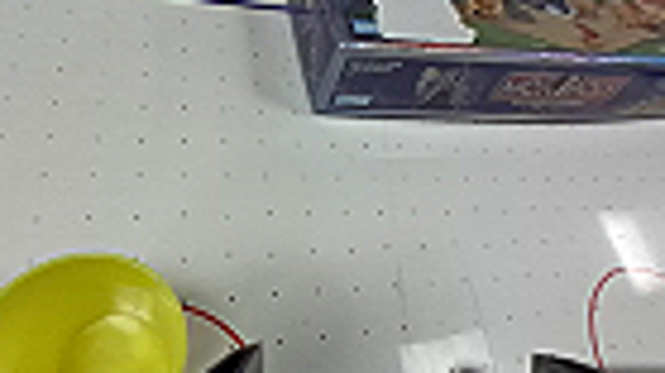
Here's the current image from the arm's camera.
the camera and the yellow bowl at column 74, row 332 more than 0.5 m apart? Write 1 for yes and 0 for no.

0

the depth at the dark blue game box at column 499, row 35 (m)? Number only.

0.301

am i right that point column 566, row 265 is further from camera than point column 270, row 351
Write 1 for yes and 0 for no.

1

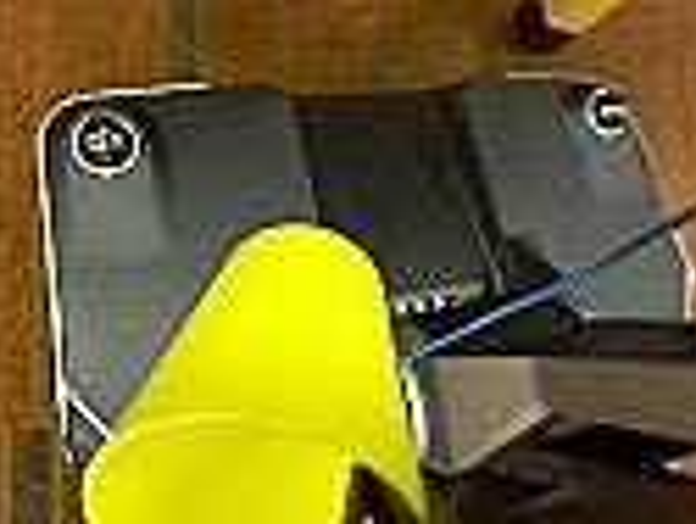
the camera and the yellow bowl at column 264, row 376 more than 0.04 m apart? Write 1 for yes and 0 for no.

1

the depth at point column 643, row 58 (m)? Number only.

1.064

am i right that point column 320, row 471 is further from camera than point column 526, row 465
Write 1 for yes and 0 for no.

0

